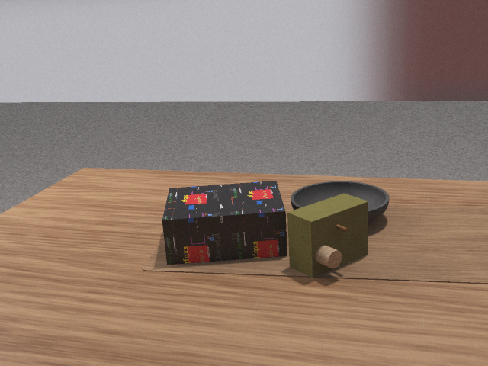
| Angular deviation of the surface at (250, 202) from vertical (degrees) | 90 |
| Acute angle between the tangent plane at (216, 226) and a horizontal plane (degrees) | 90 |
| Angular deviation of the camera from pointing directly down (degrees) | 72 |
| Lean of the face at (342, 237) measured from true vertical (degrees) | 0 |
